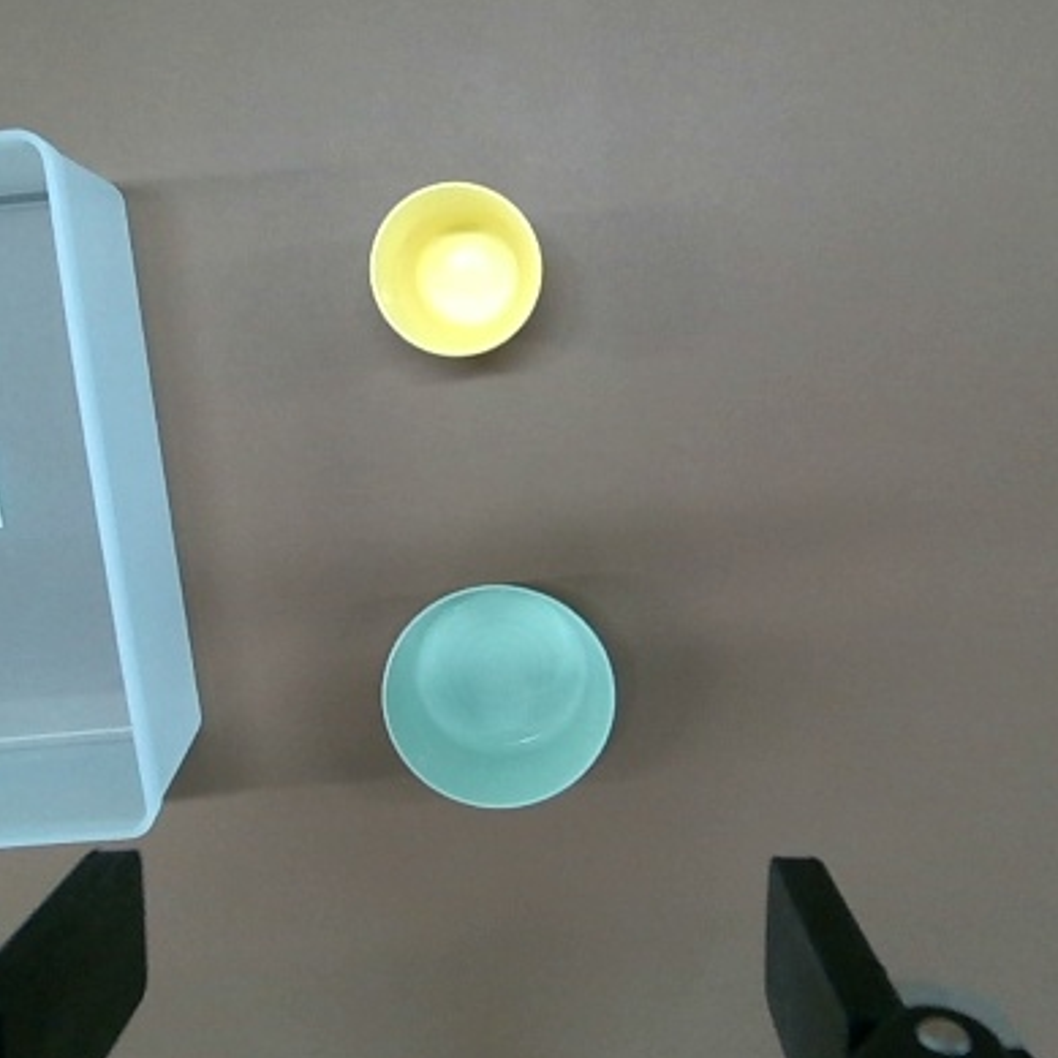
[request] Please report the distance between the lens and the yellow cup. (in cm) Tell me briefly.
[reply] Maybe 54.5 centimetres.
[request] Does the pale mint-green bowl fit in 20 centimetres of space side to side? (yes/no)
[reply] yes
[request] How far does the pale mint-green bowl lie from the point of view of this shot? (in cm) Tell me briefly.
[reply] I'd estimate 58.4 centimetres.
